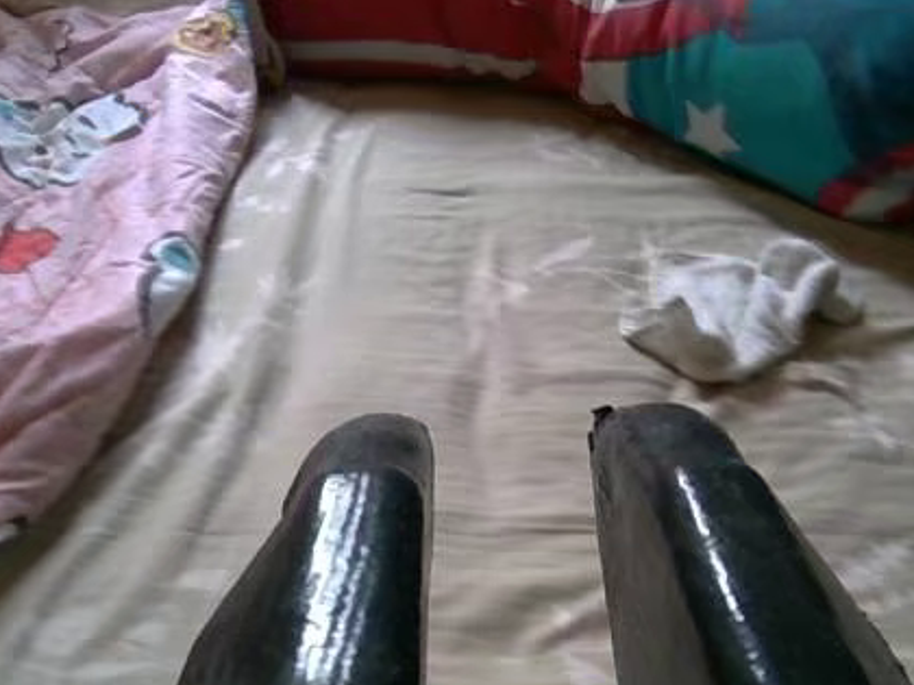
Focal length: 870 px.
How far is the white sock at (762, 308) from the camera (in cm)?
73.2
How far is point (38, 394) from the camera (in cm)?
54.8
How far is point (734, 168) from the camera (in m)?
0.840
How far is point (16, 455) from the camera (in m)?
0.531
